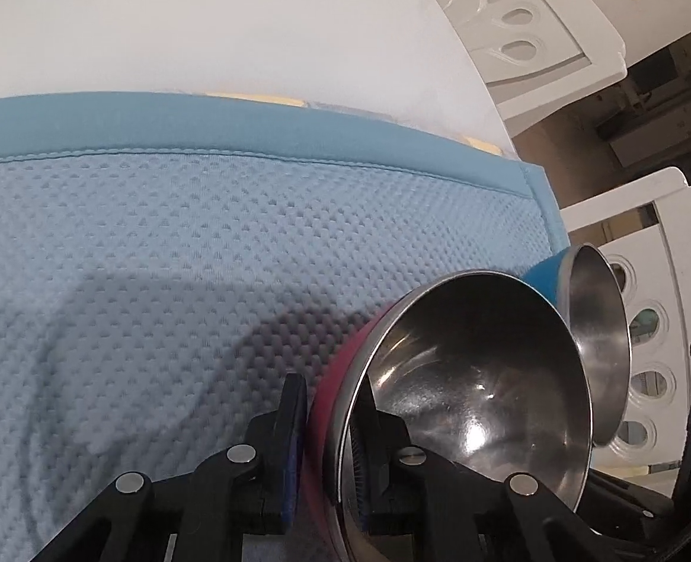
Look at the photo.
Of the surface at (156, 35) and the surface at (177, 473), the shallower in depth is the surface at (177, 473).
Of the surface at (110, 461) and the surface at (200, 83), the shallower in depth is the surface at (110, 461).
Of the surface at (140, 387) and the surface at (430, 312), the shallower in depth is the surface at (140, 387).
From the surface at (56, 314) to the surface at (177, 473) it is 6.8 cm.
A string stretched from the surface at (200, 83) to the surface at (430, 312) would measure 15.0 cm.
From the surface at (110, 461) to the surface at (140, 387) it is 2.9 cm.
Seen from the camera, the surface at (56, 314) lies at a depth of 9.2 cm.
